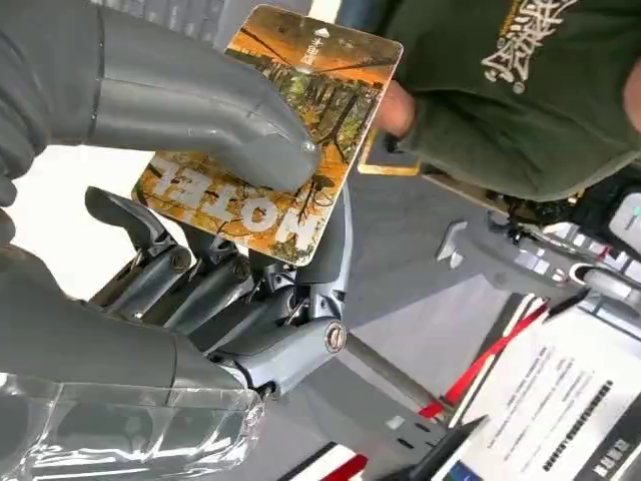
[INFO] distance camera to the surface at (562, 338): 260.4 in.
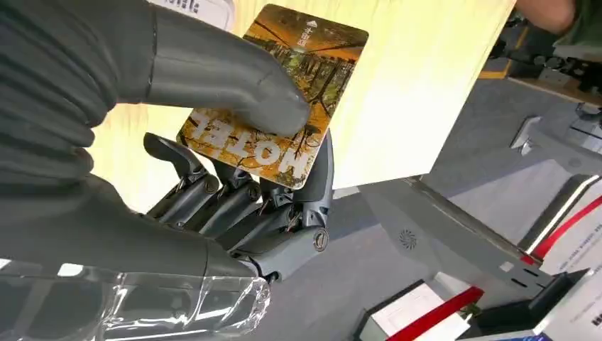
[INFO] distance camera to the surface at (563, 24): 24.3 in.
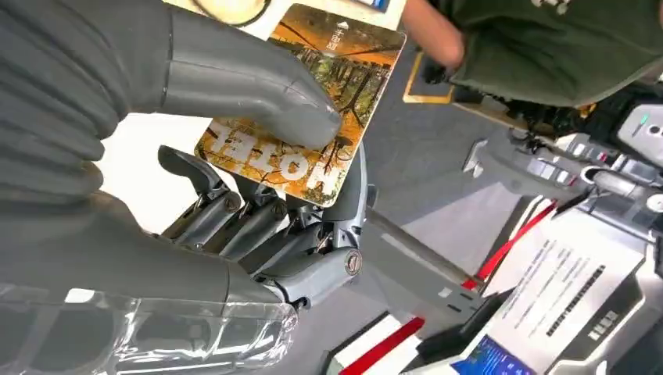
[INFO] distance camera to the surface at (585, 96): 26.9 in.
